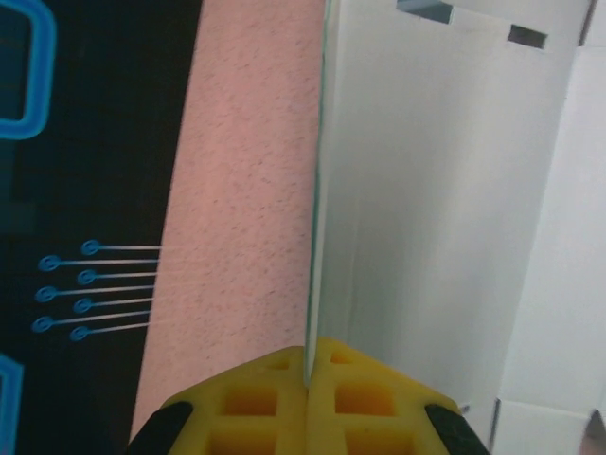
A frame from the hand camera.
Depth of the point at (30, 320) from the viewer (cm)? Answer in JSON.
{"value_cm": 40.7}
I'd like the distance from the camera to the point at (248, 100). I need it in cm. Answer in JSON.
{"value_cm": 36.7}
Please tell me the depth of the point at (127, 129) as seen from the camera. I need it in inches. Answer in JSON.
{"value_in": 16.5}
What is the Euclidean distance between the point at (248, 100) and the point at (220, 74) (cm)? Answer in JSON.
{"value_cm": 6.8}
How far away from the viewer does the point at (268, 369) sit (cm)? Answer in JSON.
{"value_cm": 7.5}
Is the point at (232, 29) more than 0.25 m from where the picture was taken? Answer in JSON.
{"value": true}
